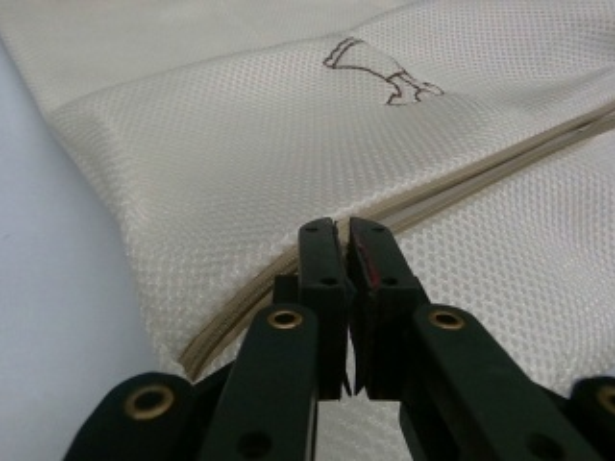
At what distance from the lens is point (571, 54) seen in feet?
1.036

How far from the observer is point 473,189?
197 millimetres

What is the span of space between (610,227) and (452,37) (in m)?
0.186

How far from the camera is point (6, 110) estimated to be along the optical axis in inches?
10.40

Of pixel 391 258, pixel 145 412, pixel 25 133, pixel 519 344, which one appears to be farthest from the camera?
pixel 25 133

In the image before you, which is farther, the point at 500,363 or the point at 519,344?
the point at 519,344

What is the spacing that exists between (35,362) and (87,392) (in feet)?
0.089

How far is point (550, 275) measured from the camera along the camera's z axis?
7.49 inches

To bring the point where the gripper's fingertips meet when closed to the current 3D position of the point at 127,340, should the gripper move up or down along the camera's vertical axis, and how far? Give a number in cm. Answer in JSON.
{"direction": "down", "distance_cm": 4.2}

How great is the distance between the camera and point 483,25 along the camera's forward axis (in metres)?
0.325

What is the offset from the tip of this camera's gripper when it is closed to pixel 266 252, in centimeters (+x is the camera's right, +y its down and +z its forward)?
(-2.2, 0.0, 3.0)

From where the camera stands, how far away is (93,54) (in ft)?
0.983

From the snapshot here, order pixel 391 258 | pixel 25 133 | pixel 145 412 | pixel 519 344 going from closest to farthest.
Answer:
pixel 145 412 < pixel 391 258 < pixel 519 344 < pixel 25 133

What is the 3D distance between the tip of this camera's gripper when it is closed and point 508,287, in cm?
10.2

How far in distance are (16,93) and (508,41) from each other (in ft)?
1.172

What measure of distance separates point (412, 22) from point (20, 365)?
33.6 cm

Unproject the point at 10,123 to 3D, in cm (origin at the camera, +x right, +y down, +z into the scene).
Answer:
(-18.7, -6.7, 25.7)

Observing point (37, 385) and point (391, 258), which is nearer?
point (391, 258)

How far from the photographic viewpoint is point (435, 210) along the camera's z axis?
18.3 centimetres

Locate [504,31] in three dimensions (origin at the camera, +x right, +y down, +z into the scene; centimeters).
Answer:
(15.2, -15.4, 32.3)

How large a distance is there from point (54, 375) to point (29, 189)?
0.113m

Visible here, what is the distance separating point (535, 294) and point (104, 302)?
7.66 inches

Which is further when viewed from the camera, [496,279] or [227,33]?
[227,33]

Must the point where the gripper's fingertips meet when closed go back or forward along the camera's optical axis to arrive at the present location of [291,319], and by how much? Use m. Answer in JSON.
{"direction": "back", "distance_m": 0.038}

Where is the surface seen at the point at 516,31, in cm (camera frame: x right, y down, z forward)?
(16.1, -15.4, 32.2)

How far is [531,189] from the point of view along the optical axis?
210 mm

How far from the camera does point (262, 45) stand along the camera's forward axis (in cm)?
31.5
